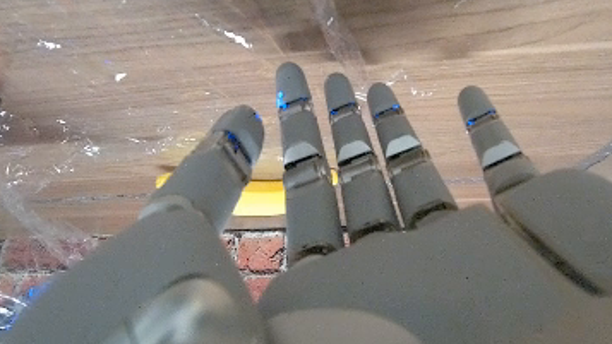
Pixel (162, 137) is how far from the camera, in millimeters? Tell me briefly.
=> Pixel (162, 137) sits 306 mm from the camera.
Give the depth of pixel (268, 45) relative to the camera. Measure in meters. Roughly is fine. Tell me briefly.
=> From the viewpoint of this photo, pixel (268, 45) is 0.19 m away.
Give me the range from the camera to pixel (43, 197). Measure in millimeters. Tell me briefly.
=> In this image, the depth of pixel (43, 197) is roughly 499 mm.
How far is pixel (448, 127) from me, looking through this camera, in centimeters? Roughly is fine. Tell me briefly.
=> Pixel (448, 127) lies at roughly 28 cm from the camera.
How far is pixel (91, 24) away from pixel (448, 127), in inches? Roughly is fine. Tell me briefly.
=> The actual distance between pixel (91, 24) and pixel (448, 127) is close to 9 in.
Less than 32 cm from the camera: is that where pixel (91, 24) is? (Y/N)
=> Y
